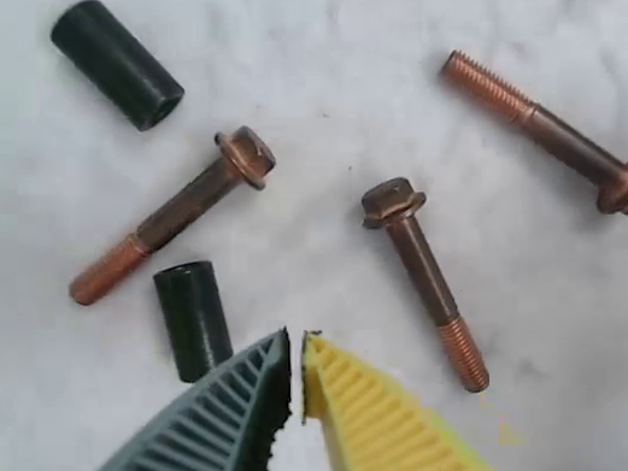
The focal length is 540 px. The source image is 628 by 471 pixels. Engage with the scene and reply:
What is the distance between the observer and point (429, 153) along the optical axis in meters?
0.181

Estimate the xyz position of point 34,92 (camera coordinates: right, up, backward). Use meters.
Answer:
(-0.091, 0.046, -0.181)

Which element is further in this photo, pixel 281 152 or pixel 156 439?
pixel 281 152

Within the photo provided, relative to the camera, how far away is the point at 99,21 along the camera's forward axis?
0.542 ft

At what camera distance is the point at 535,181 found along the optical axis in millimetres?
181

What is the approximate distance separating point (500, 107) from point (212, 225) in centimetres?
10.0

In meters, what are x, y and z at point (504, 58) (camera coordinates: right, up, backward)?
(0.062, 0.058, -0.179)

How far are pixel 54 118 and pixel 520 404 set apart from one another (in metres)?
0.183

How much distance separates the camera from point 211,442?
3.63 inches

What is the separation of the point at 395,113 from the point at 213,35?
64 millimetres

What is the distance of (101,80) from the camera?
167 mm

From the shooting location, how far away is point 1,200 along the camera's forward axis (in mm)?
182

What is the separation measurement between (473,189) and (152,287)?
112 millimetres

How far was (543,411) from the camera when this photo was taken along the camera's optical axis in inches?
7.29

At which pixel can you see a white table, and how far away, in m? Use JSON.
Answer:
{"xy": [615, 447], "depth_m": 0.186}

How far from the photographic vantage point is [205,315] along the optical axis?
16.8 cm
